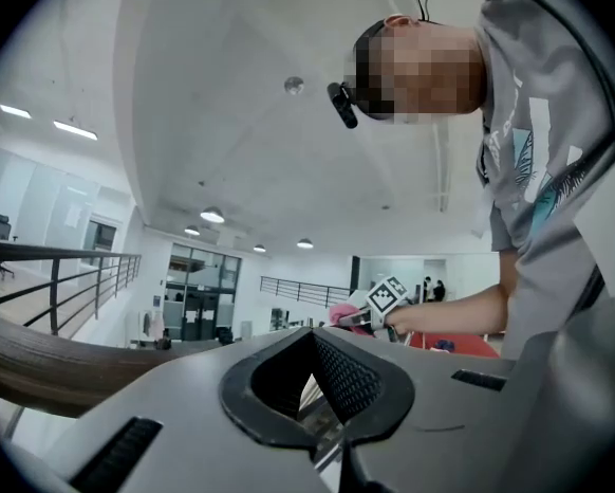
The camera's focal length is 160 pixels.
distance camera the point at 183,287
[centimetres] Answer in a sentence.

From where the picture was taken, the point at 183,287 is about 653.8cm away.

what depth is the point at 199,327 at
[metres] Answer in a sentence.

The point at 199,327 is at a depth of 6.816m.

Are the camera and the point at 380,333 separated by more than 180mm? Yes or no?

Yes.

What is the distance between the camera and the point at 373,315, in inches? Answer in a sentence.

The camera sees the point at 373,315 at a depth of 15.2in.

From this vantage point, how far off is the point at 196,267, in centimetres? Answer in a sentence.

The point at 196,267 sits 711.2cm from the camera.

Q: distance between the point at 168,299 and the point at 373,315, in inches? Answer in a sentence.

Measured point to point, the point at 168,299 and the point at 373,315 are 354.8in apart.

